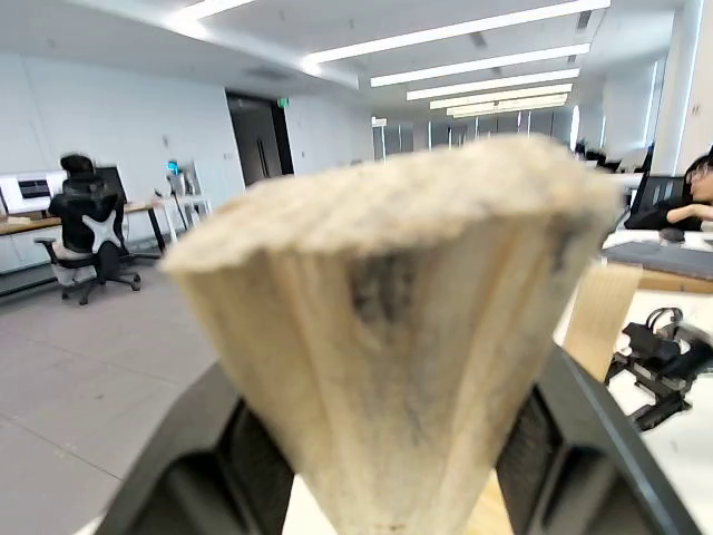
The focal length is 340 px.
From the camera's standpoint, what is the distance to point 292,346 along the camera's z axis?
53 mm

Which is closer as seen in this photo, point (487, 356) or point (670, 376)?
point (487, 356)

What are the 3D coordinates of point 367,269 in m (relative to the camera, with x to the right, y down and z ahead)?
(-0.001, -0.002, 0.044)

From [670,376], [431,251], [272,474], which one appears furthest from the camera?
[670,376]

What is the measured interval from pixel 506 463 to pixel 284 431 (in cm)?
4.7

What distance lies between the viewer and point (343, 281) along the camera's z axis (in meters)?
0.045

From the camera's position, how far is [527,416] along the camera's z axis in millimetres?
62

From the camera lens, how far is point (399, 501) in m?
0.073

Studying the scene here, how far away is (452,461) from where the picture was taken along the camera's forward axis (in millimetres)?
66

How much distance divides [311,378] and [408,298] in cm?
2.2

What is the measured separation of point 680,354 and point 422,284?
0.417 metres

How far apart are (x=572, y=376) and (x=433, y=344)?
29 millimetres

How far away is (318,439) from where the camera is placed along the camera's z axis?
63mm

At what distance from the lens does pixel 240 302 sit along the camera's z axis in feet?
0.158

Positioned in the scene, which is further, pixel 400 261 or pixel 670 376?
pixel 670 376

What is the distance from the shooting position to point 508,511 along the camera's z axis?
71mm

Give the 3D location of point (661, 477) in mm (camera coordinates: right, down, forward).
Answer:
(42, 28, 48)

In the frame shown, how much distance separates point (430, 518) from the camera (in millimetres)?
77

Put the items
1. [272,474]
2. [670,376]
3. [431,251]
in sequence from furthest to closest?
[670,376], [272,474], [431,251]

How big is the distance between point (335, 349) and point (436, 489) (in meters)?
0.043

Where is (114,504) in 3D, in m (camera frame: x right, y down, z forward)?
(-0.036, 0.030, 0.047)

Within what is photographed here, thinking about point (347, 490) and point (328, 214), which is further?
point (347, 490)

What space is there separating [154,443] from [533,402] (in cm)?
6.4
